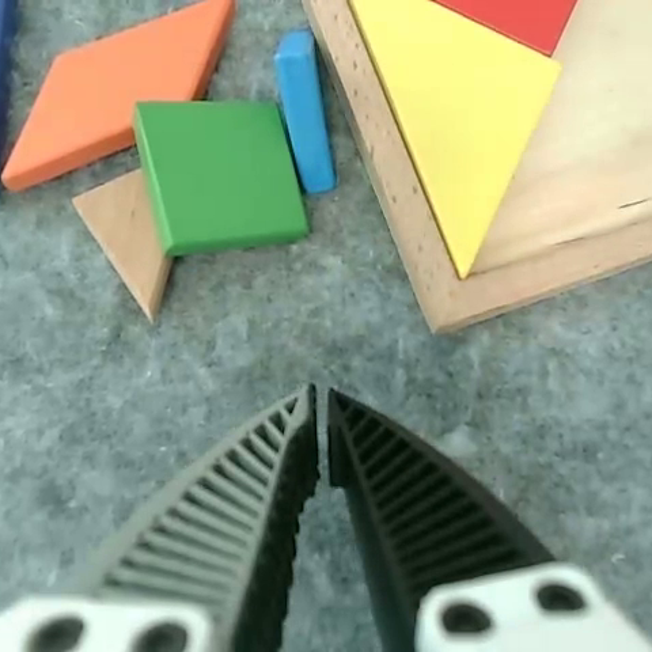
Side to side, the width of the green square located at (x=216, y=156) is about 1.3 inches.
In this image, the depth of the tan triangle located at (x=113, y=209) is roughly 5.8 inches.
